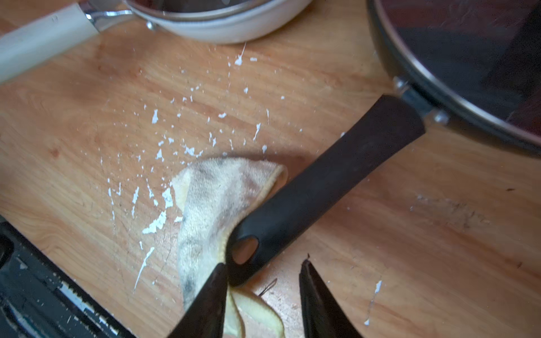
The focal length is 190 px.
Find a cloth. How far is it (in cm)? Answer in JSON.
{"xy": [220, 188], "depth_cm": 19.4}
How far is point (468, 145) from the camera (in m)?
0.20
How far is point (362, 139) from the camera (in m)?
0.12
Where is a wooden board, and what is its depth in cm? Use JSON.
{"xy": [434, 229], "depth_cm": 18.9}
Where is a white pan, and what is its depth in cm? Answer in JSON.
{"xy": [235, 21], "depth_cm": 18.9}
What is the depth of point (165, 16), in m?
0.19
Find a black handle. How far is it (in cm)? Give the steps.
Pixel: (389, 127)
Edge pixels: (302, 172), (330, 206)
Span in the image = √((330 − 302)² + (206 − 172)²) = 44 px
Actual span ≈ 2.7 cm
Depth = focal length × actual span ÷ span in the image = 190 × 2.7 ÷ 44 = 11.7 cm
